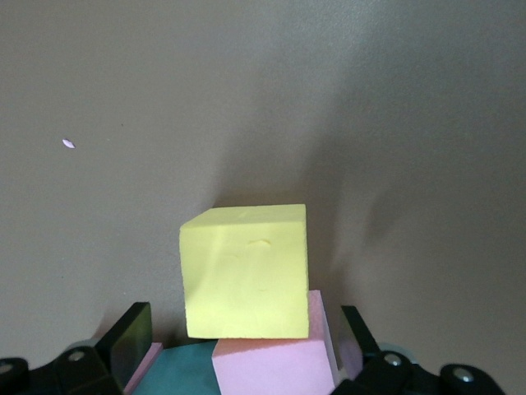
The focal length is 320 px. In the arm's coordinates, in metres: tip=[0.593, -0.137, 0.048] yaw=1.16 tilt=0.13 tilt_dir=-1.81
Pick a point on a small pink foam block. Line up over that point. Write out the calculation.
Small pink foam block: at (271, 366)
Where the gripper would land: (245, 321)
Gap right in the picture ≈ 0.014 m
Gap up in the picture ≈ -0.021 m
Picture right, in the arm's axes = (cos(yaw), sin(yaw)) = (cos(1.16), sin(1.16)) = (0.399, 0.917)
Picture up, in the arm's axes = (-sin(yaw), cos(yaw)) = (-0.917, 0.399)
Move = gap right × picture right + gap up × picture up = 0.014 × (0.399, 0.917) + (-0.021) × (-0.917, 0.399) = (0.025, 0.004) m
Goal = tip + move = (0.593, -0.137) + (0.025, 0.004) = (0.618, -0.133) m
Length of the move = √(0.025² + 0.004²) = 0.025 m
Lined up to begin with (within 0.02 m)? 0.025 ≥ 0.02, so no
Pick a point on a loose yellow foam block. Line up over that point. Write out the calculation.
Loose yellow foam block: at (245, 271)
Where the gripper would land: (245, 321)
Gap right in the picture ≈ 0.002 m
Gap up in the picture ≈ 0.029 m
Picture right, in the arm's axes = (cos(yaw), sin(yaw)) = (cos(1.16), sin(1.16)) = (0.399, 0.917)
Picture up, in the arm's axes = (-sin(yaw), cos(yaw)) = (-0.917, 0.399)
Move = gap right × picture right + gap up × picture up = 0.002 × (0.399, 0.917) + 0.029 × (-0.917, 0.399) = (-0.026, 0.013) m
Goal = tip + move = (0.593, -0.137) + (-0.026, 0.013) = (0.567, -0.124) m
Length of the move = √((-0.026)² + 0.013²) = 0.029 m
Lined up to begin with (within 0.02 m)? 0.029 ≥ 0.02, so no
